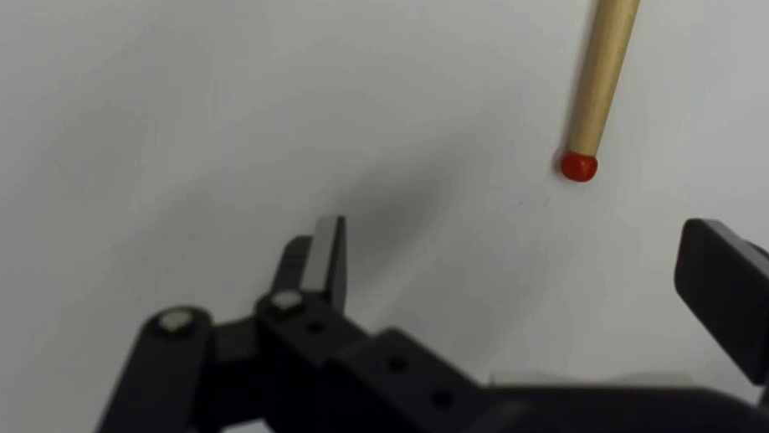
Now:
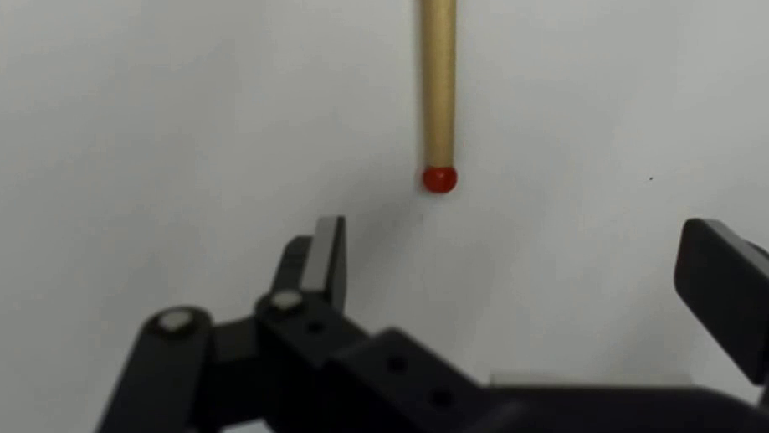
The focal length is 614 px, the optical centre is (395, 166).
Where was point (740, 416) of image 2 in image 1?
on the gripper
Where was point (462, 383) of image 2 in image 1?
on the gripper
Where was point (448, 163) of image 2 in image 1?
[592, 152]
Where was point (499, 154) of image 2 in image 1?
[639, 155]
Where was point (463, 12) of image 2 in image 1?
[640, 2]
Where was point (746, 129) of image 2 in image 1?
out of view
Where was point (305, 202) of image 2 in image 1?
[439, 164]
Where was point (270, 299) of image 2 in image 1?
on the gripper
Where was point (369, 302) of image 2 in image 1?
[476, 279]
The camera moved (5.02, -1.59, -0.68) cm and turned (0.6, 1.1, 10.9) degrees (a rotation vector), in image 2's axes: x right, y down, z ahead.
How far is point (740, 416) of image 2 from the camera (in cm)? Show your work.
Match in image 1: it moves with the camera, so can't triangulate
Depth ≈ 9.1 cm
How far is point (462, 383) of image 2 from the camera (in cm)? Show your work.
Match in image 1: it moves with the camera, so can't triangulate
Depth ≈ 8.9 cm
